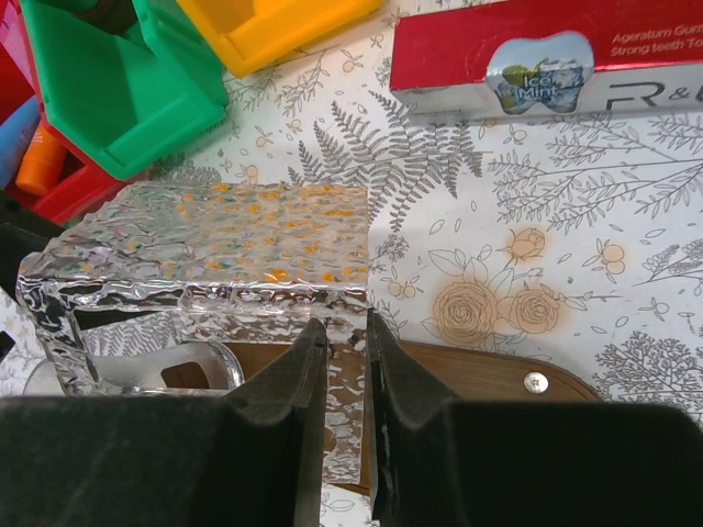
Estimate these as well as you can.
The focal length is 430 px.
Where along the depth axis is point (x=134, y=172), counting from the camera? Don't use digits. three hundred fifty-nine millimetres
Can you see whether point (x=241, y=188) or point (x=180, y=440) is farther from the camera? point (x=241, y=188)
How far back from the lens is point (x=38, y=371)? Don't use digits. two hundred forty millimetres
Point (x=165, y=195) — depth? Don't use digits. one hundred seventy-four millimetres
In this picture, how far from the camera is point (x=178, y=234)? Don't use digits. one hundred forty-four millimetres
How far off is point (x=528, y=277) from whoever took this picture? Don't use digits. two hundred fifty-four millimetres
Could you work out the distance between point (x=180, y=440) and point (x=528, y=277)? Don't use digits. two hundred fifty-one millimetres
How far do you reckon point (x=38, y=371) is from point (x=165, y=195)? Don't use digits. one hundred forty-eight millimetres
